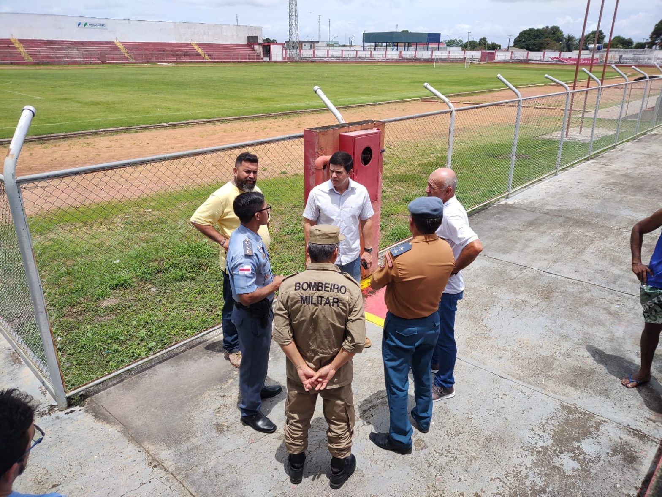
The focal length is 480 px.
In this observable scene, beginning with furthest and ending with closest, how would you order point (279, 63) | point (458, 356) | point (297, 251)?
point (279, 63), point (297, 251), point (458, 356)

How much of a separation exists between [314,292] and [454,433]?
1.76 m

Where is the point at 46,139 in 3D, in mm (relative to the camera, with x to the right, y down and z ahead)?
(-8833, -3366, 14742)

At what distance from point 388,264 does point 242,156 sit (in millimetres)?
1742

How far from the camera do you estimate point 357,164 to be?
5227 millimetres

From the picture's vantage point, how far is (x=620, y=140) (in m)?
15.7

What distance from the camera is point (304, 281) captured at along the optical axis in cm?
267

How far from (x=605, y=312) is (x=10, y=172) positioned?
573 cm

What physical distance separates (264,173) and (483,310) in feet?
23.1

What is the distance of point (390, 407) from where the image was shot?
327cm

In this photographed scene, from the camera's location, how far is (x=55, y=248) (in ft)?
22.0

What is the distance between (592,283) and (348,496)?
4.48 m

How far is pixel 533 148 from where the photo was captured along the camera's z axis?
46.4 feet

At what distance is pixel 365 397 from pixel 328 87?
101ft

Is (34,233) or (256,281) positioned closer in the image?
(256,281)

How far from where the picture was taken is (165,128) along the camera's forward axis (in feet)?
55.9

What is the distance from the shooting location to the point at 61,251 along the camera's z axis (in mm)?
6613

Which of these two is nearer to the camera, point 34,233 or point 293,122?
point 34,233

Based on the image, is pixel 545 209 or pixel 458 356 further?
pixel 545 209

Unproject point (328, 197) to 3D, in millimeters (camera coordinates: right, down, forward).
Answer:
(-21, -453, 4219)

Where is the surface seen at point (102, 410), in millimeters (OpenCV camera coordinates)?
(-1802, 1278, 3746)

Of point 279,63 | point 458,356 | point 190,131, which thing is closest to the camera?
point 458,356

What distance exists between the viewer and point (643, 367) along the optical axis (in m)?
4.05
